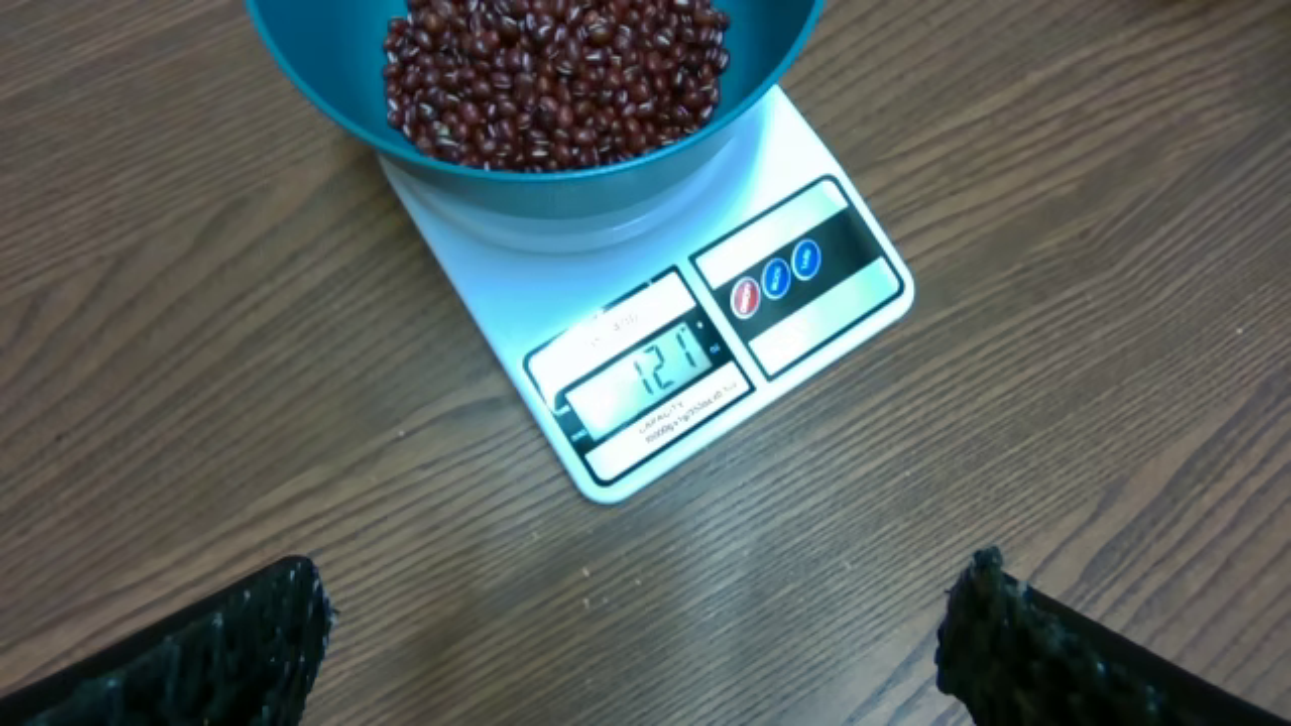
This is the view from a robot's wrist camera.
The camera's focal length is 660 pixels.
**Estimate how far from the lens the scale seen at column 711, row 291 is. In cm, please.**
approx. 24.5 cm

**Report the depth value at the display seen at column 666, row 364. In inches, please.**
approx. 9.5 in

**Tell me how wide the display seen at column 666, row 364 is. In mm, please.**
approx. 21 mm

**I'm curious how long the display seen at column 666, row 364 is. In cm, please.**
approx. 5.1 cm

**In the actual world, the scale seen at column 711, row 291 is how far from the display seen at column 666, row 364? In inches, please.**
approx. 1.3 in

